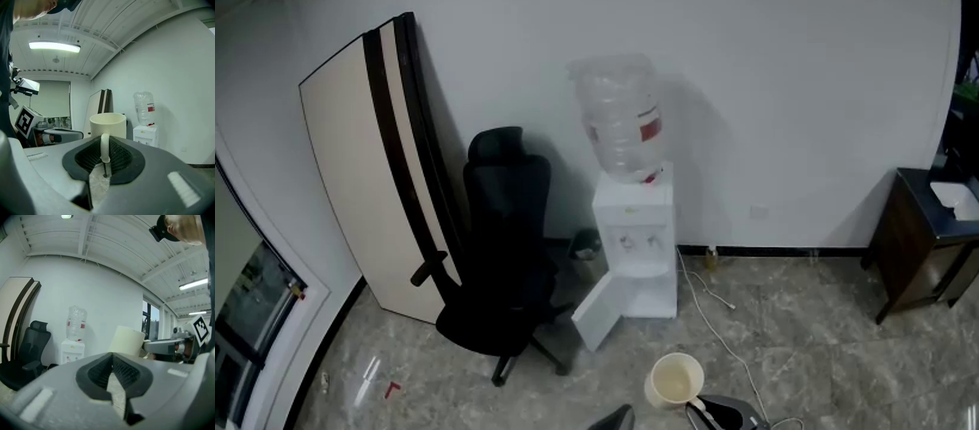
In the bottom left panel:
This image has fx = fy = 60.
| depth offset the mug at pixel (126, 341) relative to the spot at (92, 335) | -1.08 metres |
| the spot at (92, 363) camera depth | 0.07 metres |
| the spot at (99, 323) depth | 1.30 metres |
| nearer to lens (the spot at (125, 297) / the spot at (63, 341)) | The spot at (63, 341) |
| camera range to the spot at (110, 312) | 1.41 metres |
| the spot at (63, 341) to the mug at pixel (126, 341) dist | 0.84 metres |
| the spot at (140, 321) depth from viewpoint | 1.79 metres |
